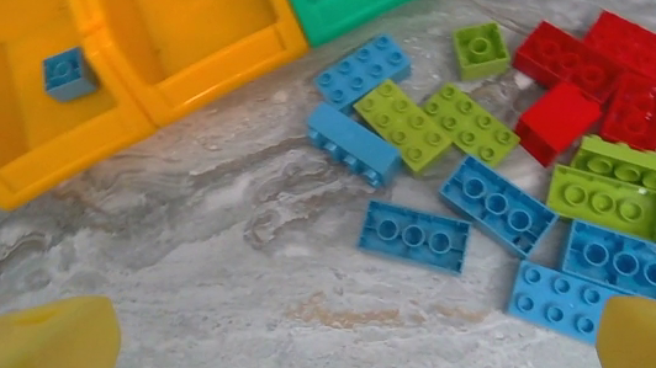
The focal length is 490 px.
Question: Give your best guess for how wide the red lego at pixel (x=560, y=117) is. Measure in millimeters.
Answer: 32 mm, roughly.

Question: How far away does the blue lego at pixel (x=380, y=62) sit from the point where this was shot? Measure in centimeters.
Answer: Looks like 34.0 cm.

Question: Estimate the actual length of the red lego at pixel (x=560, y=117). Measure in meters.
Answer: Around 0.047 m, longest side.

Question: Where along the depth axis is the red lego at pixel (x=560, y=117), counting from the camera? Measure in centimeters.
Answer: I'd estimate 29.4 cm.

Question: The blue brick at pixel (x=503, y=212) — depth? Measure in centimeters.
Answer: Roughly 28.8 cm.

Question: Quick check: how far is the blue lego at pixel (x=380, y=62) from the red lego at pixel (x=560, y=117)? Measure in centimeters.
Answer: It comes to 12.4 cm.

